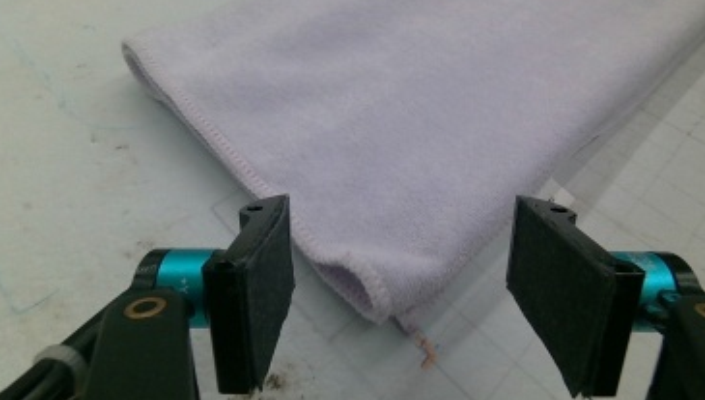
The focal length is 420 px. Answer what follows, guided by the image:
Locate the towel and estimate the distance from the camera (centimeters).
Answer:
[377, 294], 12.6 centimeters

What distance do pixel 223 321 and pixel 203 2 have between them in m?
0.239

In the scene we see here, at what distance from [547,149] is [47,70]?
0.242 metres

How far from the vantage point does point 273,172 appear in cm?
16.5

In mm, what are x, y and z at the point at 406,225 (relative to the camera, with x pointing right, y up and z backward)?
(20, -9, -152)

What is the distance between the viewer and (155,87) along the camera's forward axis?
7.34 inches

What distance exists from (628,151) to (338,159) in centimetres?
14.0

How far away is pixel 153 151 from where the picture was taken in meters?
0.184

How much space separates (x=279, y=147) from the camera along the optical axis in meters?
0.172

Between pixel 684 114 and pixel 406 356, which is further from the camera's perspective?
pixel 684 114

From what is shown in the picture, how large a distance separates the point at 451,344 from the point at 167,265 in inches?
3.84

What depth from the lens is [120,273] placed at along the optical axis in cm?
15.0

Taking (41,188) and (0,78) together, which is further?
(0,78)

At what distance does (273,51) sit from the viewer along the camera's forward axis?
0.203m

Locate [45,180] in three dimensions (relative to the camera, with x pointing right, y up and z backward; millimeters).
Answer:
(-125, 8, -173)

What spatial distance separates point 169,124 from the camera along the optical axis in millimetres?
194

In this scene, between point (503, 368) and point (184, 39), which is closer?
point (503, 368)

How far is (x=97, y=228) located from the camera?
16.0cm
